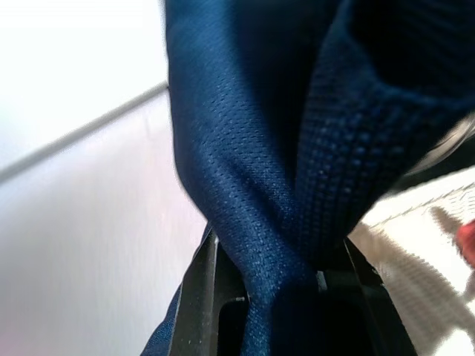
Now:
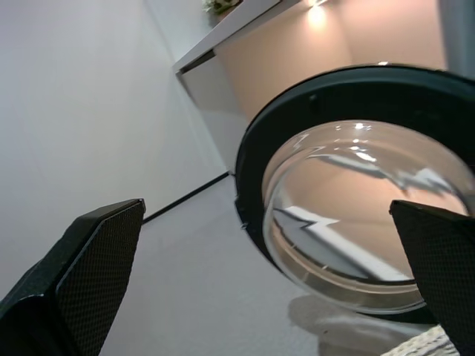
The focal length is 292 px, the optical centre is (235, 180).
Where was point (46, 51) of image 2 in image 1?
out of view
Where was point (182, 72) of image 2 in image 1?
out of view
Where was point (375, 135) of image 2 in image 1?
out of view
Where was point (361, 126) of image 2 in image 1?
out of view
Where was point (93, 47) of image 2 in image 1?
out of view
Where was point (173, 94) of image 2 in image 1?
out of view
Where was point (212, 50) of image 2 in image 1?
out of view
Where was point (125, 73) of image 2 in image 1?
out of view
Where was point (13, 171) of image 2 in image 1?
out of view
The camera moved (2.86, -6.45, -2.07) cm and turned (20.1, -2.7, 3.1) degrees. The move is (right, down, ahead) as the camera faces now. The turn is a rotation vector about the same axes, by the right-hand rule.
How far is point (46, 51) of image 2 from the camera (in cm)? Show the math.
In image 1: out of view, so can't triangulate
Depth by eye ≈ 139.9 cm
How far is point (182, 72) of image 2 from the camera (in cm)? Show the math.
In image 1: out of view, so can't triangulate
Depth by eye ≈ 160.6 cm
